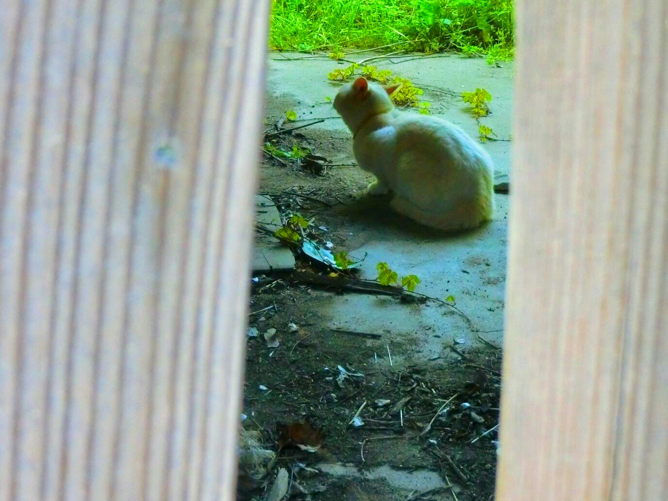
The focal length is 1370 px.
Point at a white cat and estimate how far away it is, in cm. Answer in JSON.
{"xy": [417, 159], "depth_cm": 286.1}
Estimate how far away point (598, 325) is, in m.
1.249
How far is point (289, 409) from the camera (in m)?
2.207
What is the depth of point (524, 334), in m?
1.258
